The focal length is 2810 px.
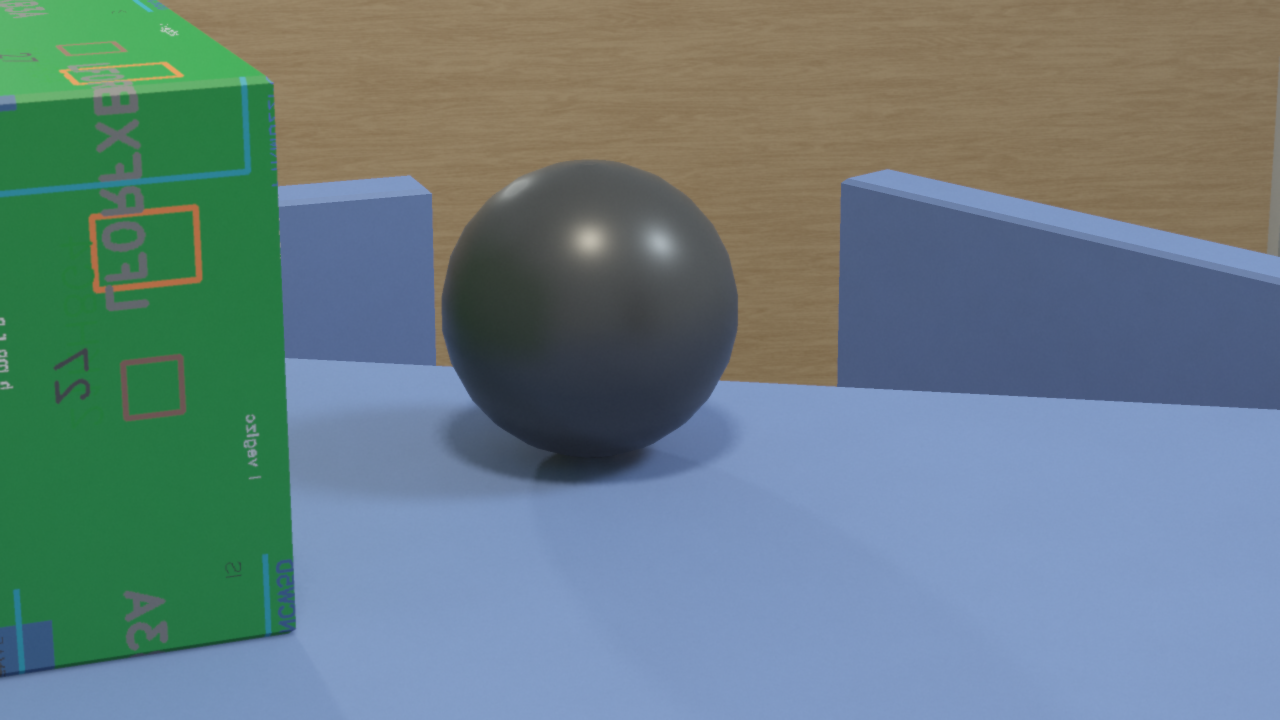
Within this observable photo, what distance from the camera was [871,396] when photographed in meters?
0.436

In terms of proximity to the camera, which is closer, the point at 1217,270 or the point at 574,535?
the point at 574,535

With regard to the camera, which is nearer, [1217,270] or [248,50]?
[1217,270]

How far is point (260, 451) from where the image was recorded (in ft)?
1.103

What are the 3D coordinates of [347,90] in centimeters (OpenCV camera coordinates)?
(-45.5, -42.0, 437.5)

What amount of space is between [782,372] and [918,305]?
4.051 meters

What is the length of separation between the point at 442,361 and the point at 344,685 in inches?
165.53

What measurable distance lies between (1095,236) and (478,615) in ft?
0.709

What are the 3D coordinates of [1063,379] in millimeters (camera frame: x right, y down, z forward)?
(82, 4, 542)

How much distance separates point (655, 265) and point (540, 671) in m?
0.074

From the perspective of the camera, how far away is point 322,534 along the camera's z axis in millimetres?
378

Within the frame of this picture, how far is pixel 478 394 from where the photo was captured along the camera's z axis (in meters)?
0.397

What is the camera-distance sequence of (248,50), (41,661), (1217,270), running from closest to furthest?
(41,661) < (1217,270) < (248,50)

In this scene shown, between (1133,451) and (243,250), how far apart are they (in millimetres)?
146

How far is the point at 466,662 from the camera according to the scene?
336 mm

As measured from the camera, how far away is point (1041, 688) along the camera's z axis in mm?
328

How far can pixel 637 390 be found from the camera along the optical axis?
0.388m

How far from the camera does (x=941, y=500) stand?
15.36 inches

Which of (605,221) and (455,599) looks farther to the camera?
(605,221)

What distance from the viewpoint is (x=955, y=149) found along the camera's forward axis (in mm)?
4546

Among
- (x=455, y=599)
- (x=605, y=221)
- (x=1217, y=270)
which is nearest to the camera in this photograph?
(x=455, y=599)

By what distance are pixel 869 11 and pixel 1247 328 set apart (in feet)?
13.113

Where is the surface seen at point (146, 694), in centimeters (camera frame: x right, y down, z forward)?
(-5.8, 3.9, 32.7)
